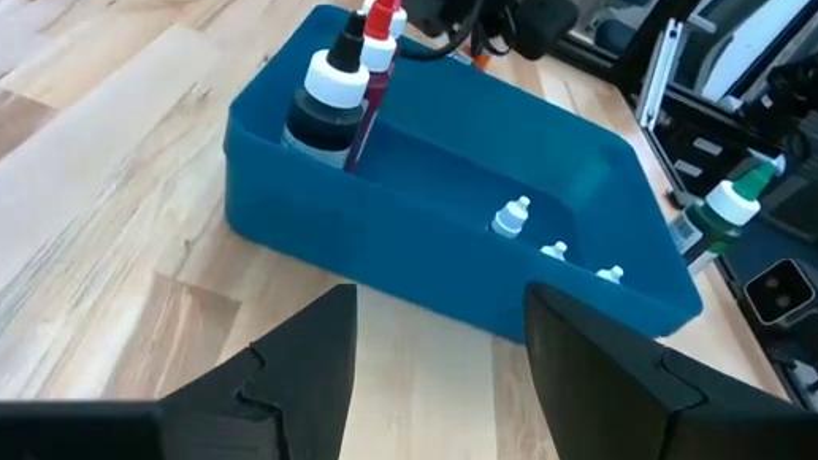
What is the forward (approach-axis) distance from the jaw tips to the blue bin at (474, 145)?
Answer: 31.0 cm
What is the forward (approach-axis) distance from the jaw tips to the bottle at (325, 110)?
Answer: 13.8 cm
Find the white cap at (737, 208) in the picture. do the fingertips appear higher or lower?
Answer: lower
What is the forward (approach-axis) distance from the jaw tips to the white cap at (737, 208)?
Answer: 20.3 cm
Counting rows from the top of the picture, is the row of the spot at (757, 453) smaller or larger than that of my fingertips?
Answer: larger
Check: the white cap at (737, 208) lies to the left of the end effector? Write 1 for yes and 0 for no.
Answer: 0
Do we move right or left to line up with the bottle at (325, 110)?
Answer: left
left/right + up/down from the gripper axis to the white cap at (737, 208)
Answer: 20.0 cm right / 4.6 cm down
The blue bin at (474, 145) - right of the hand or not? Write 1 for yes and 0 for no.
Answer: 1
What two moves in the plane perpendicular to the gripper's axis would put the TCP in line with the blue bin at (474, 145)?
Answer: 5.0 cm right / 2.9 cm down
